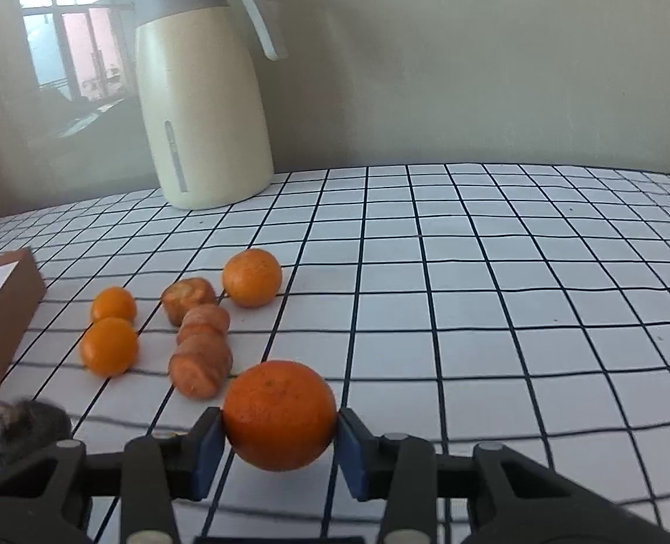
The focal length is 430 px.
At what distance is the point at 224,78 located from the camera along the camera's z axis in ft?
1.31

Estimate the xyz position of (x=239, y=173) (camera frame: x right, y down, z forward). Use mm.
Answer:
(-98, -104, 442)

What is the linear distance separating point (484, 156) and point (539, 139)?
79mm

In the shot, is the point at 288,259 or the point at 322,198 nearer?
the point at 288,259

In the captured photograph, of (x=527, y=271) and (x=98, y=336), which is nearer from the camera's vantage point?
(x=98, y=336)

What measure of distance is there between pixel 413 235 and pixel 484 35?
30.2 cm

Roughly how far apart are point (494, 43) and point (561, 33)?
0.310ft

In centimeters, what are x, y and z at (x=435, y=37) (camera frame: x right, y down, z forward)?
(12.6, -28.0, 46.2)

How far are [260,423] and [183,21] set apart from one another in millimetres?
400

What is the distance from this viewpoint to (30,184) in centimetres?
60.3

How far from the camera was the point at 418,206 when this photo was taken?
15.75 inches

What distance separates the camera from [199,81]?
0.39 meters

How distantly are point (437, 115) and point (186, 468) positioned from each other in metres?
0.51

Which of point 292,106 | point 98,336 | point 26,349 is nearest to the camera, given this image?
point 98,336

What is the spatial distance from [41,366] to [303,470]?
20.0 cm

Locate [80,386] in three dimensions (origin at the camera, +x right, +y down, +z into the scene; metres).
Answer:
(-0.151, 0.067, 0.223)

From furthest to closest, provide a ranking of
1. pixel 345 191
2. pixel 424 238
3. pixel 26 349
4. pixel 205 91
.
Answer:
1. pixel 345 191
2. pixel 205 91
3. pixel 424 238
4. pixel 26 349

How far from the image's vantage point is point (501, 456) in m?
0.08

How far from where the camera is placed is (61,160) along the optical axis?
580 mm

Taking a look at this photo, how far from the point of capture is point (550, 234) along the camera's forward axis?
333 millimetres

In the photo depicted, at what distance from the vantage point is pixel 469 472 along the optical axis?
0.276 feet

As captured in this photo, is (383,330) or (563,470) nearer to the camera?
(563,470)

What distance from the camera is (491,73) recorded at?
0.47 meters
